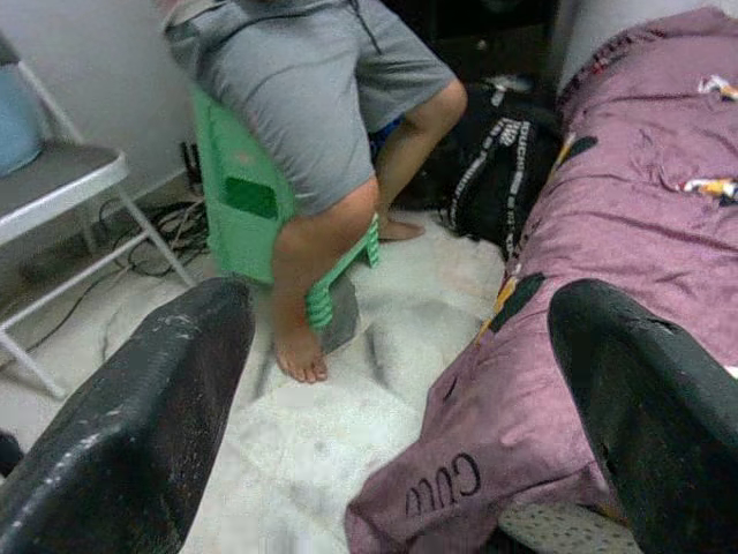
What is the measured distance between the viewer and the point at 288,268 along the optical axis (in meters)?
0.860

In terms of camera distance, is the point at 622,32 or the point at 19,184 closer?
the point at 19,184

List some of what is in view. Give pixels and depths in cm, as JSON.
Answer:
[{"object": "green stool", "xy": [248, 196], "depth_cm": 103.0}, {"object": "pale rug", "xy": [381, 380], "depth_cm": 99.6}, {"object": "black bag", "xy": [497, 162], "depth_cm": 122.3}]

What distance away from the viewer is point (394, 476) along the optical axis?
0.673 meters

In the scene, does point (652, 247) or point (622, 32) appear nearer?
point (652, 247)

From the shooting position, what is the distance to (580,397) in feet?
0.299

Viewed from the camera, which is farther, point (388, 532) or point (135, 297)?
point (135, 297)

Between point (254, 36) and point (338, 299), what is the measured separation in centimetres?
63.1

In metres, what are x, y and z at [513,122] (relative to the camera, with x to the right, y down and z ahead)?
(0.345, -0.391, 1.156)

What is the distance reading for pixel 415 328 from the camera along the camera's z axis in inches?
43.60

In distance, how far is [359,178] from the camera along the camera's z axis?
73.1cm

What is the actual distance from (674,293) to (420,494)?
1.285 feet

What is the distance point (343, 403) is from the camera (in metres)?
0.954

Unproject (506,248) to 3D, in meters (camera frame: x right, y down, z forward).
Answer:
(0.365, -0.088, 1.295)

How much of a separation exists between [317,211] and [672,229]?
51.6 centimetres

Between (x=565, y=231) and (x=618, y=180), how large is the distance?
0.153 m

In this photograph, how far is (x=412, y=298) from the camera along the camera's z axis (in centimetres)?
118.2

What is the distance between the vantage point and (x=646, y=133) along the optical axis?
0.844 m
